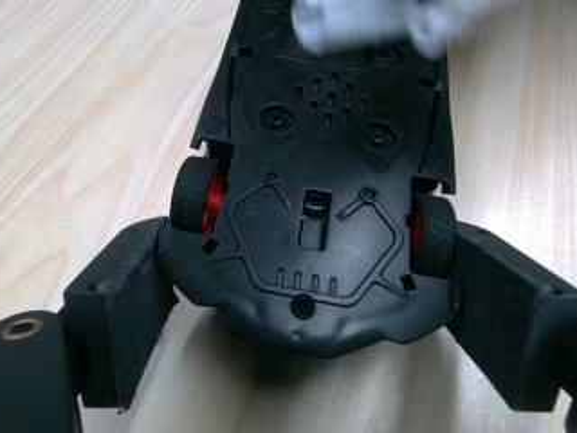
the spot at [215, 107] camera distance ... 9.0 centimeters
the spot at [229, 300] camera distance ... 7.3 centimeters
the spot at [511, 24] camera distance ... 17.0 centimeters
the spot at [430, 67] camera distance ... 9.7 centimeters
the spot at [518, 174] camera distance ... 13.2 centimeters
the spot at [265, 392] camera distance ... 10.2 centimeters
